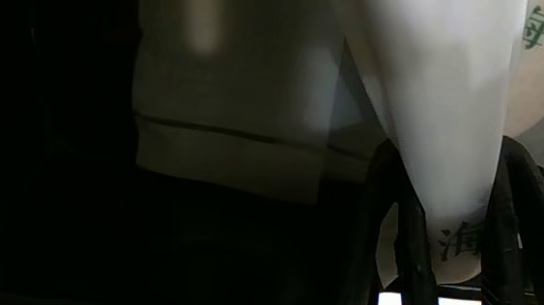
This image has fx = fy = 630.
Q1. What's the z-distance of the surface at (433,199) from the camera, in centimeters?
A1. Close to 10.8 cm.

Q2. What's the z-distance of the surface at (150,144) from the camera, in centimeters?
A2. Close to 14.5 cm.

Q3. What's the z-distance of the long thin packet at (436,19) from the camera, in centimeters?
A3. Close to 8.7 cm.

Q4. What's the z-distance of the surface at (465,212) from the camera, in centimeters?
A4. Close to 10.9 cm.

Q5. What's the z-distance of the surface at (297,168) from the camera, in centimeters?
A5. Close to 14.2 cm.

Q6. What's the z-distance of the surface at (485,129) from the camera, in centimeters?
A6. Close to 9.9 cm.

